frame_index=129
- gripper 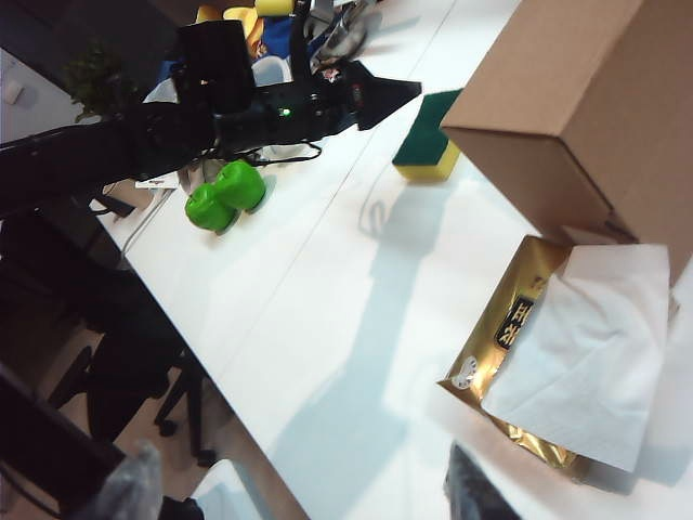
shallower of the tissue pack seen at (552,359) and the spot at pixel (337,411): tissue pack seen at (552,359)
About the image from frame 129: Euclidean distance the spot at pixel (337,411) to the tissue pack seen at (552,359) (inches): 10
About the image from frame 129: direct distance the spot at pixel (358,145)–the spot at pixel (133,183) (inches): 32
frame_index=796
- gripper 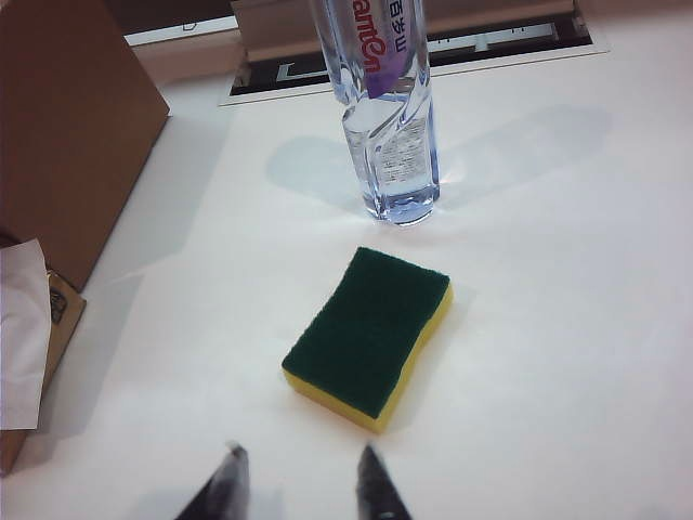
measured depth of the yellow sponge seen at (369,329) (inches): 12
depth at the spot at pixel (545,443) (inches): 11
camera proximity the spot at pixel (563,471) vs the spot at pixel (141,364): spot at pixel (563,471)
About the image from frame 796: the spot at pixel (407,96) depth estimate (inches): 12
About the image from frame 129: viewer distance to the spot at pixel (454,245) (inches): 19
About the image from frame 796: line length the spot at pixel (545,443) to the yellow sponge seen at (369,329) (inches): 5
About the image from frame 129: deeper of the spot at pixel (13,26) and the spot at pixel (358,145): spot at pixel (13,26)
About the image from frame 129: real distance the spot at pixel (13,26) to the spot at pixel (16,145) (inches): 137
